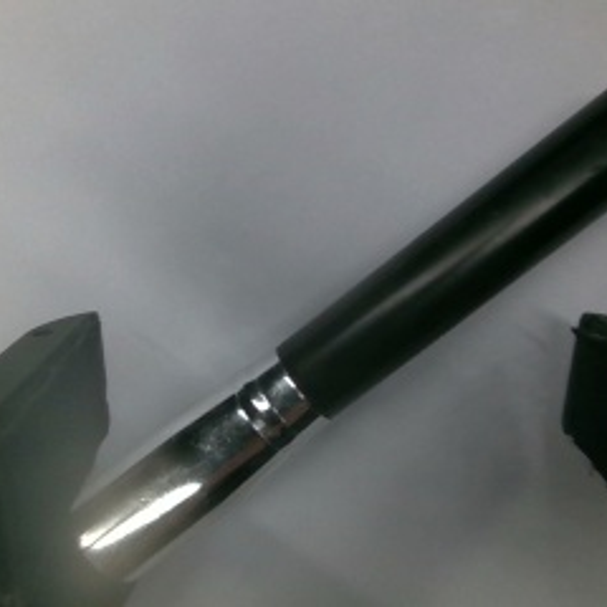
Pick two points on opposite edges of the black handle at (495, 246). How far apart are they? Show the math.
Actual size ≈ 1.5 cm
Edge pixels: (463, 204), (517, 275)
Apparent size = √((517 - 463)² + (275 - 204)²) = 89 px
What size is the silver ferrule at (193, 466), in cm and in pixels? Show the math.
Actual size ≈ 4.3 cm
Edge pixels: (89, 558), (292, 379)
Apparent size = √((292 - 89)² + (558 - 379)²) = 271 px
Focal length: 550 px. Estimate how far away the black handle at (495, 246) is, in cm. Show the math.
Distance = focal length × actual size / apparent size = 550 × 1.5 / 89 = 9.3 cm
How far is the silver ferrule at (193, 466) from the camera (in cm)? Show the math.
Distance = focal length × actual size / apparent size = 550 × 4.3 / 271 = 8.7 cm
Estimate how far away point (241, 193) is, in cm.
11.2
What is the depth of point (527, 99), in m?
0.103
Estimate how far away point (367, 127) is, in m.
0.107
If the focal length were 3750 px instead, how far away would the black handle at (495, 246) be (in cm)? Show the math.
Distance = focal length × actual size / apparent size = 3750 × 1.5 / 89 = 63.2 cm
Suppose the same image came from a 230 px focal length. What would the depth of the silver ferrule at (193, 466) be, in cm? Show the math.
Distance = focal length × actual size / apparent size = 230 × 4.3 / 271 = 3.6 cm
